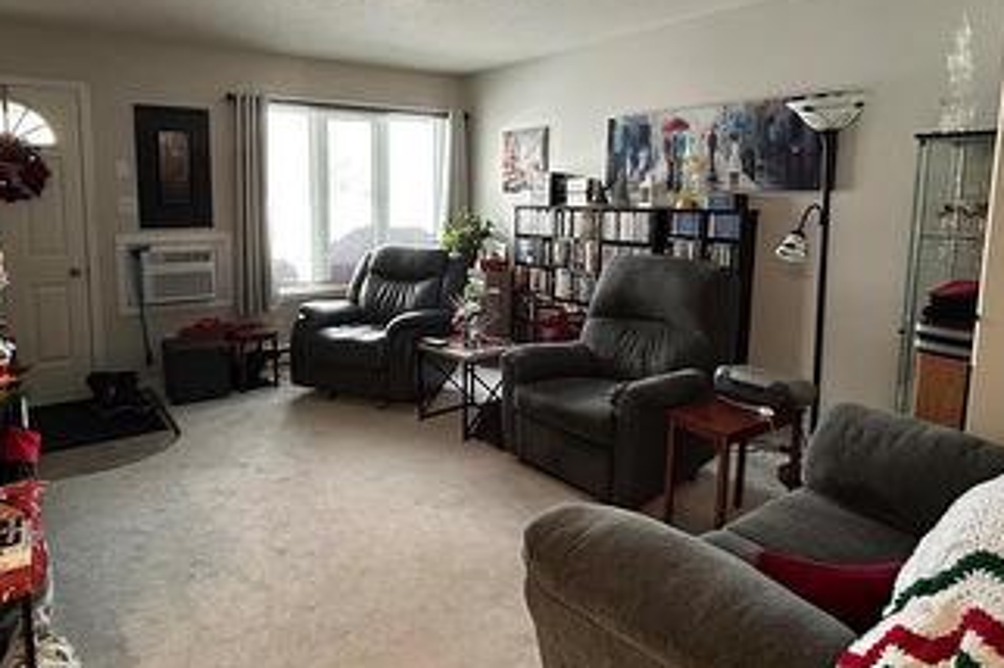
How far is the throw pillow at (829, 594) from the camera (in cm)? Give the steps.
Endpoints: (756, 561), (899, 572)
Real size ≈ 25.5 cm
Size in the image = √((899 − 756)² + (572 − 561)²) = 143 px
Focal length ≈ 640 px
Distance from the camera = focal length × real size / size in the image = 640 × 25.5 / 143 = 114.1 cm
